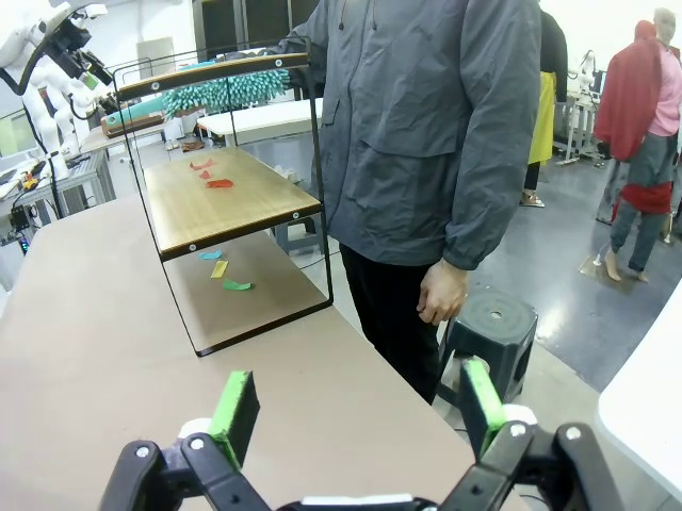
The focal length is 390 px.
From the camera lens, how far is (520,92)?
1.413 feet

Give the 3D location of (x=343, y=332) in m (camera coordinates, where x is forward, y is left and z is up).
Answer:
(0.509, -0.003, -0.090)

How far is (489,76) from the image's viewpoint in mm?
440

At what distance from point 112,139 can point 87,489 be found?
2212mm

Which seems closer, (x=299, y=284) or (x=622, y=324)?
(x=299, y=284)

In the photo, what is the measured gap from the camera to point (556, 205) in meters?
2.643

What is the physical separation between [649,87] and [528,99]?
1.663 m

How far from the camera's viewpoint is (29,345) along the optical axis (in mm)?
490

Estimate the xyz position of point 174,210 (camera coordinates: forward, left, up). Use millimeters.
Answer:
(486, 227, 76)

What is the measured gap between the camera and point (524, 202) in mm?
2677

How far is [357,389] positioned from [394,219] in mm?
305

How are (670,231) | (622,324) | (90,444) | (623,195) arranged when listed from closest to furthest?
1. (90,444)
2. (622,324)
3. (623,195)
4. (670,231)

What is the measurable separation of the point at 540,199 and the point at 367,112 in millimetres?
2686

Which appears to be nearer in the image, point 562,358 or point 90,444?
point 90,444

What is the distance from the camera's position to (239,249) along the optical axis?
2.367ft

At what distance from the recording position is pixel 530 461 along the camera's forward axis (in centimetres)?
8.7

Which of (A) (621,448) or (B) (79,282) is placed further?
(B) (79,282)

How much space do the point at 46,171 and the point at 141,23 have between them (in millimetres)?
4565

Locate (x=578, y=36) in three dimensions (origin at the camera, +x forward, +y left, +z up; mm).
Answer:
(3244, -2722, 2638)

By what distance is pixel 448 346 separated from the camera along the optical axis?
3.842 ft

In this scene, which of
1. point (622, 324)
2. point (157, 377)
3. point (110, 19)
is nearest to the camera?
point (157, 377)

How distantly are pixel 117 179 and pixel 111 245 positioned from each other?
3290 mm

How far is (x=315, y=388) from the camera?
1.413 ft
